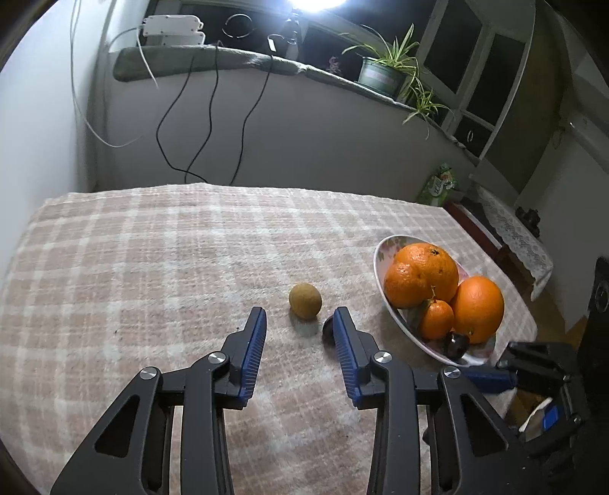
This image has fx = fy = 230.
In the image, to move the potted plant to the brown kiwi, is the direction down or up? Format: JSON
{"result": "down"}

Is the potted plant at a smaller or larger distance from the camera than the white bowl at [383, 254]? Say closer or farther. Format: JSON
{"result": "farther"}

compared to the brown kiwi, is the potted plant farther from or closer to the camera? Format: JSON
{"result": "farther"}

